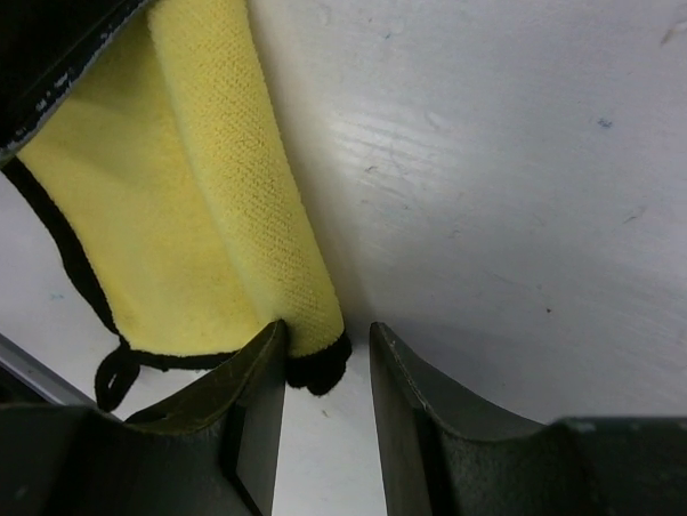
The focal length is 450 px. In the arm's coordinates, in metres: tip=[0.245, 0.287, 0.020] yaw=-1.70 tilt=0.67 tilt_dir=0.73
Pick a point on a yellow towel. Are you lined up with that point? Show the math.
Yellow towel: pixel (159, 160)
Where the gripper would land, going straight down: (327, 332)
Error right in the picture ≈ -0.065 m
Error up in the picture ≈ 0.051 m
Picture right, in the arm's axes = (cos(yaw), sin(yaw)) = (cos(-1.70), sin(-1.70)) = (-0.129, -0.992)
Picture up, in the arm's axes = (-sin(yaw), cos(yaw)) = (0.992, -0.129)
Move = error right × picture right + error up × picture up = -0.065 × (-0.129, -0.992) + 0.051 × (0.992, -0.129) = (0.059, 0.058) m
New position = tip + move = (0.245, 0.287) + (0.059, 0.058) = (0.304, 0.345) m
Distance to move = √(0.059² + 0.058²) = 0.083 m
Lined up (within 0.02 m)? 0.083 ≥ 0.02, so no
